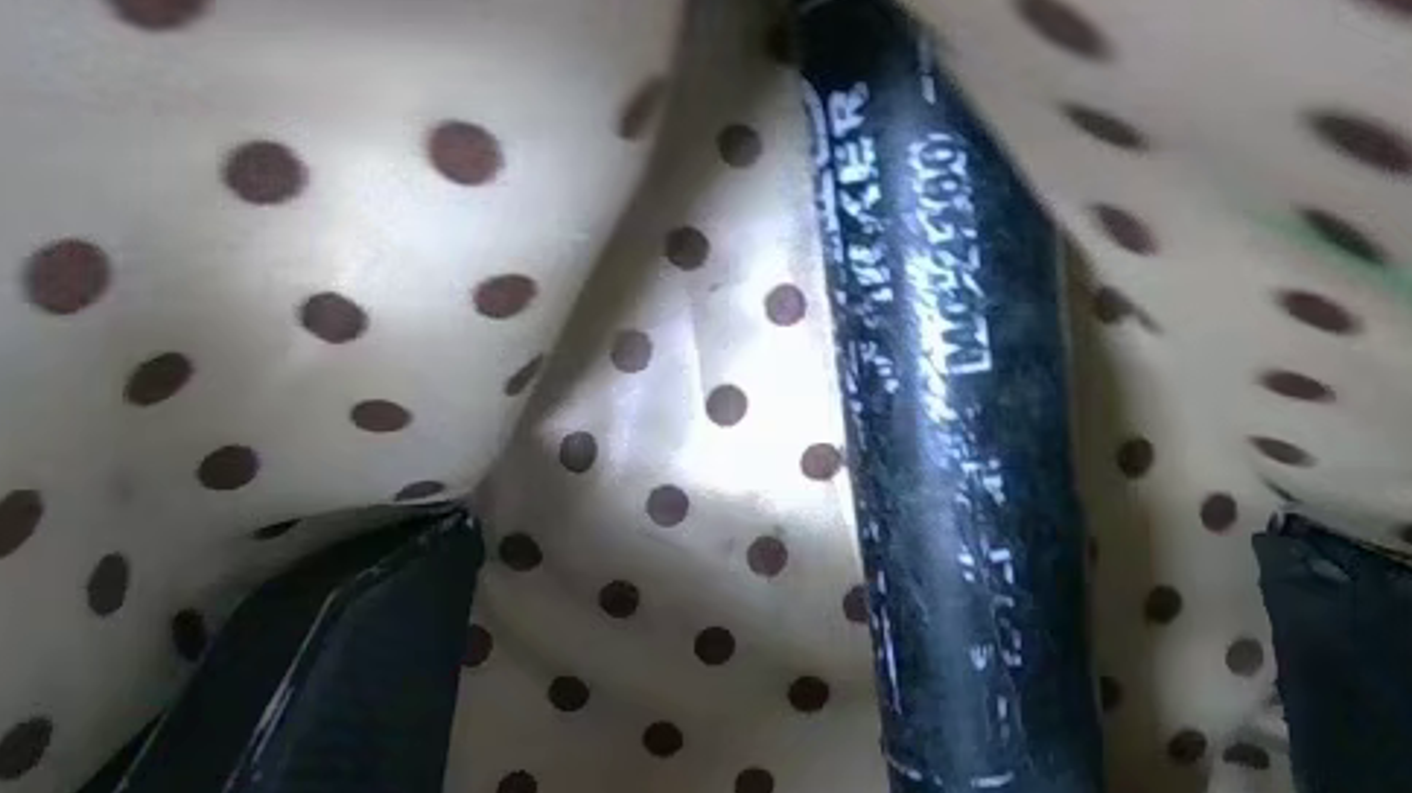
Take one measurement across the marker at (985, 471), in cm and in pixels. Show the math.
Actual size ≈ 1.7 cm
Opposite edges: (852, 488), (1073, 461)
Apparent size = √((1073 − 852)² + (488 − 461)²) = 223 px
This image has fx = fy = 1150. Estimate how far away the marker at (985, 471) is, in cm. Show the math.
Distance = focal length × actual size ÷ apparent size = 1150 × 1.7 ÷ 223 = 8.8 cm
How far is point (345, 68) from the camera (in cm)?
6.3
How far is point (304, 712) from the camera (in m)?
0.07
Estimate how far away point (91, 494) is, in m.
0.07
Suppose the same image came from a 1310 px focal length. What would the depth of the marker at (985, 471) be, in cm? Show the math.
Distance = focal length × actual size ÷ apparent size = 1310 × 1.7 ÷ 223 = 10.0 cm
